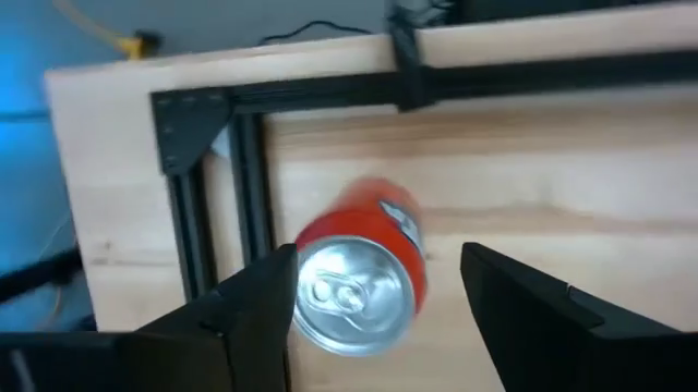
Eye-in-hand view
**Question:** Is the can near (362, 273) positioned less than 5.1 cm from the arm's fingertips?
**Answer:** Yes.

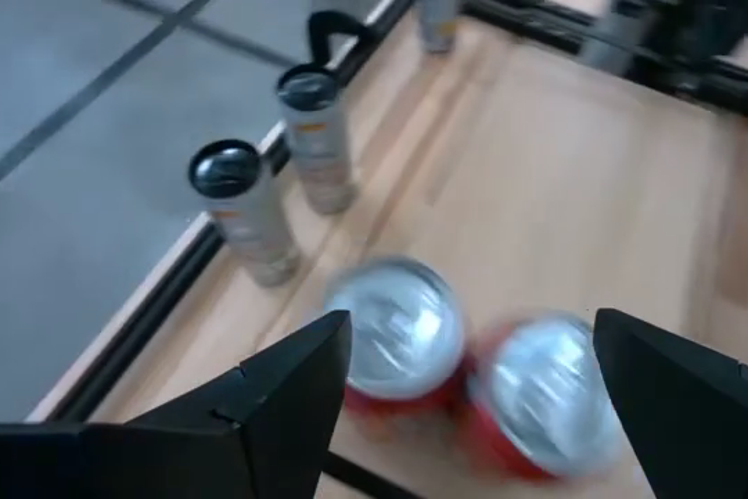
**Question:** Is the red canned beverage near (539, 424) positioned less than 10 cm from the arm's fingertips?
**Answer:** Yes.

